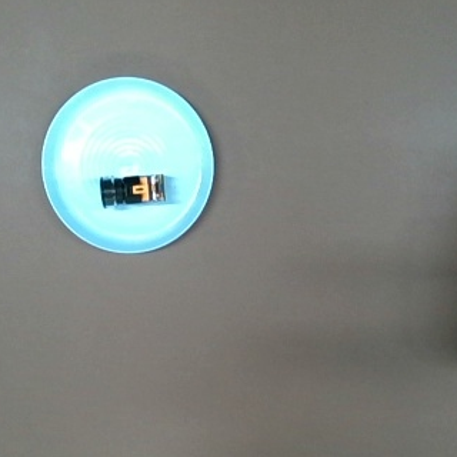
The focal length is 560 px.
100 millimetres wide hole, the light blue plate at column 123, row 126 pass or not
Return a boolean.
False

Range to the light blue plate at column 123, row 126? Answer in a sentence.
The image puts the light blue plate at column 123, row 126 at a depth of 595 millimetres.

